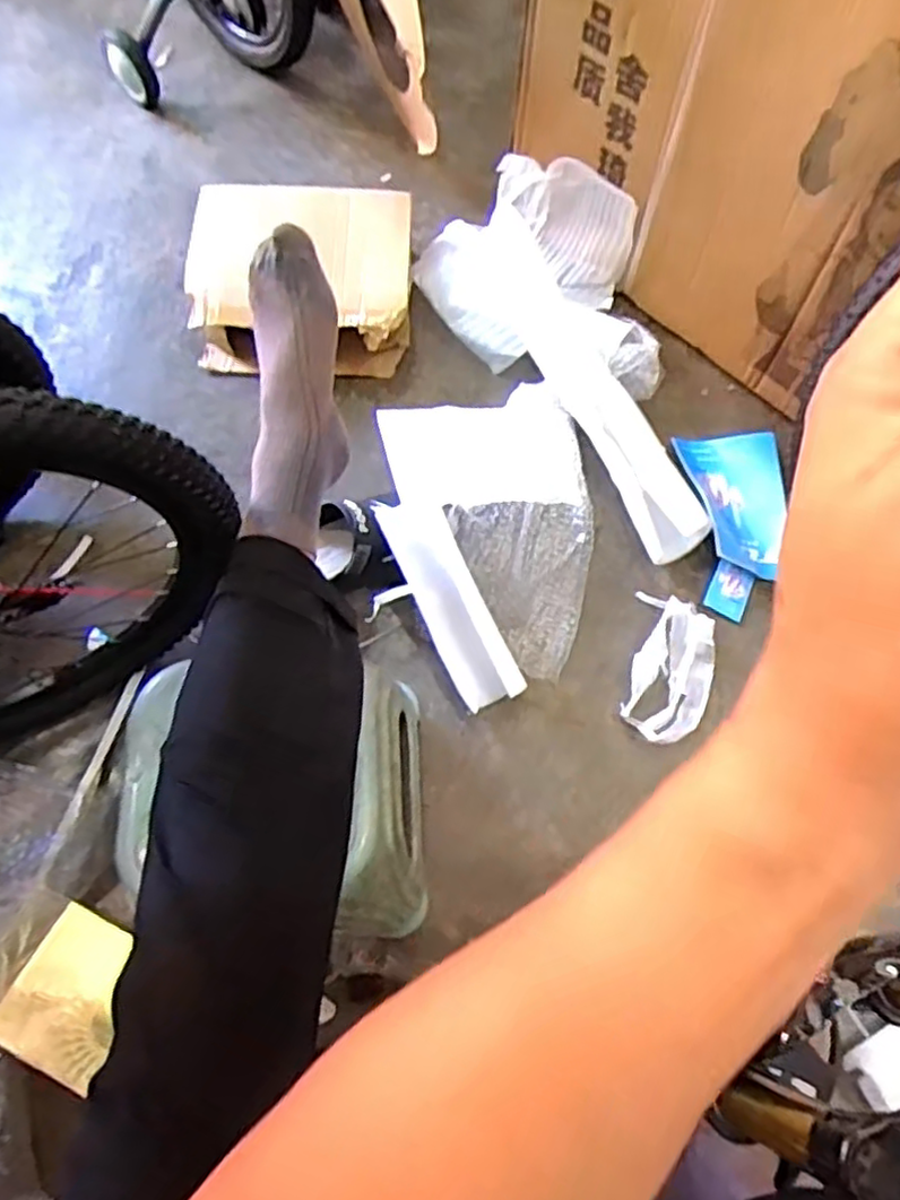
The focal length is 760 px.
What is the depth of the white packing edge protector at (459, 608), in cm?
89.4
